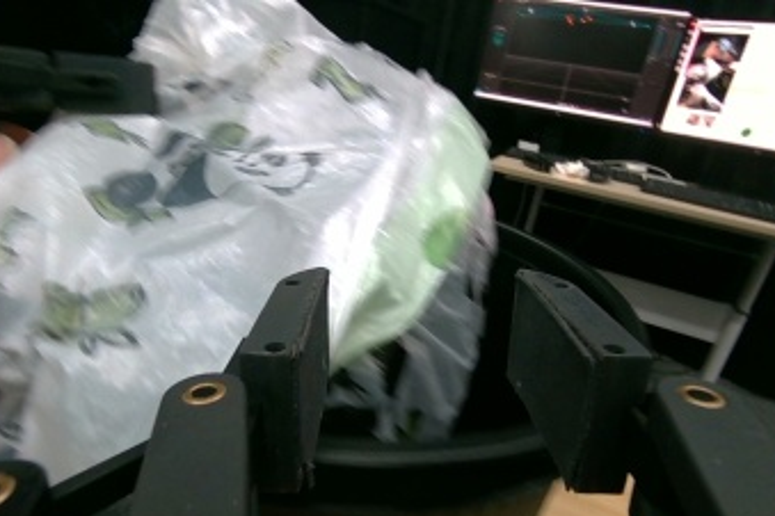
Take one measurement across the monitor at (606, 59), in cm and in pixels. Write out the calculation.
Physical span ≈ 59.9 cm
Opposite edges: (488, 40), (673, 70)
Span in pixels = √((673 − 488)² + (70 − 40)²) = 187 px
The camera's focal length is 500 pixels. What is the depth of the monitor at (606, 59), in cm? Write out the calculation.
Distance = focal length × physical span / span in pixels = 500 × 59.9 / 187 = 160.2 cm
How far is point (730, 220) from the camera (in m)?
1.295
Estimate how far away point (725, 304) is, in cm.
169.8
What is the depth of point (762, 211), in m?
1.372
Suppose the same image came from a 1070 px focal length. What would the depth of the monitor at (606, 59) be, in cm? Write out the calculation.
Distance = focal length × physical span / span in pixels = 1070 × 59.9 / 187 = 342.7 cm
